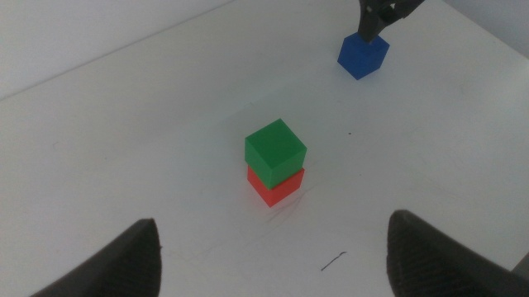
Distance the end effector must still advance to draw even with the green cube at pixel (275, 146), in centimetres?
28.2 centimetres
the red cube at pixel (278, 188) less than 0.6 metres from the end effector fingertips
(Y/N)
Y
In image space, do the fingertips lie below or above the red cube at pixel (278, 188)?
below
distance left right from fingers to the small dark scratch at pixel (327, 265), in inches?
right 2.8 inches
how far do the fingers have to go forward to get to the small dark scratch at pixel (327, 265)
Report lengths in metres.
0.268 metres
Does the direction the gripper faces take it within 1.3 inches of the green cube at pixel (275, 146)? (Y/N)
N
